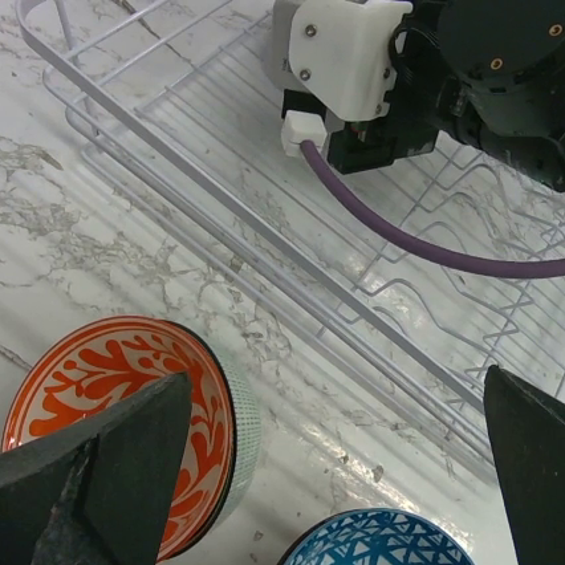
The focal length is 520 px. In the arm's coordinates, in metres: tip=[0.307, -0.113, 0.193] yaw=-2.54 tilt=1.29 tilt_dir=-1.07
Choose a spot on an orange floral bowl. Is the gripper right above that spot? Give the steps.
Orange floral bowl: at (109, 358)
Going straight down, the gripper lands at: (266, 446)
Error right in the image ~ -0.079 m
Error up in the image ~ 0.044 m
Image right, in the arm's axes = (cos(yaw), sin(yaw)) = (cos(-2.54), sin(-2.54)) = (-0.824, -0.566)
Image up, in the arm's axes = (-sin(yaw), cos(yaw)) = (0.566, -0.824)
Move = error right * image right + error up * image up = -0.079 * (-0.824, -0.566) + 0.044 * (0.566, -0.824) = (0.090, 0.008) m
Goal = tip + move = (0.307, -0.113) + (0.090, 0.008) = (0.397, -0.105) m
Distance to move = sqrt(0.090**2 + 0.008**2) = 0.090 m
Lined up (within 0.02 m)? 0.090 >= 0.02, so no
